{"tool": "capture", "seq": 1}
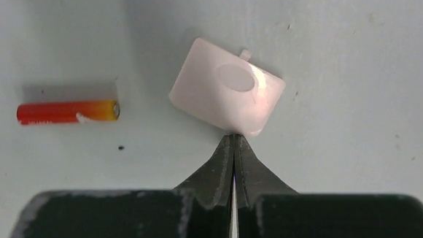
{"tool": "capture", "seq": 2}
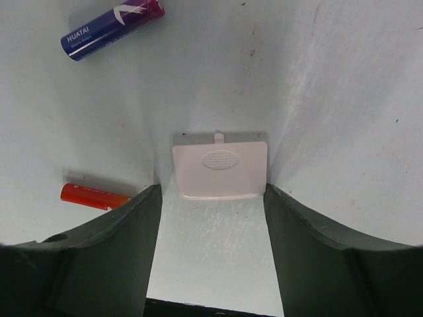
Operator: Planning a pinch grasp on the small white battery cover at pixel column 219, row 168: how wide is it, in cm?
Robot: Approx. 5.1 cm
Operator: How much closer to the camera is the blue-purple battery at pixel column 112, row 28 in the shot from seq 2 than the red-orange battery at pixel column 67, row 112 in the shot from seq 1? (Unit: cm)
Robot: 2.9 cm
